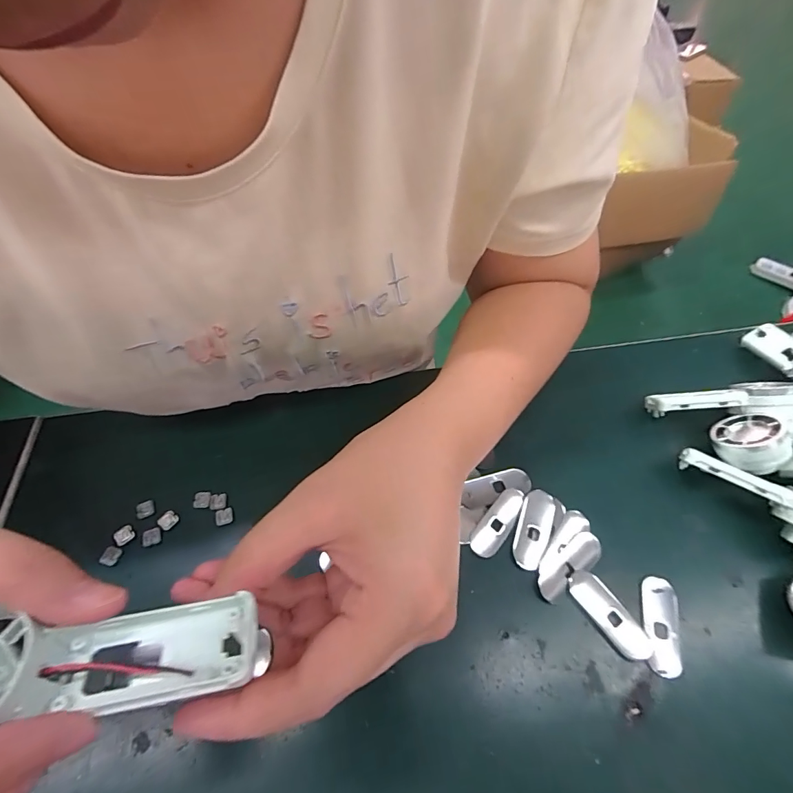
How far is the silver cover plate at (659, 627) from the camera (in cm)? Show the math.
Opposite edges: (657, 577), (666, 679)
Actual size ≈ 5.8 cm
Size in the image = √((666 - 657)² + (679 - 577)²) = 102 px
Focal length ≈ 420 px
Depth = focal length · actual size / size in the image = 420 · 5.8 / 102 = 23.9 cm
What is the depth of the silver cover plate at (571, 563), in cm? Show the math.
Opposite edges: (539, 592), (598, 540)
Actual size ≈ 4.8 cm
Size in the image = √((598 - 539)² + (592 - 540)²) = 79 px
Depth = focal length · actual size / size in the image = 420 · 4.8 / 79 = 25.5 cm
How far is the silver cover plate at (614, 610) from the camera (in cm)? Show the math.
Opposite edges: (574, 572), (646, 660)
Actual size ≈ 6.5 cm
Size in the image = √((646 - 574)² + (660 - 572)²) = 114 px
Depth = focal length · actual size / size in the image = 420 · 6.5 / 114 = 23.9 cm
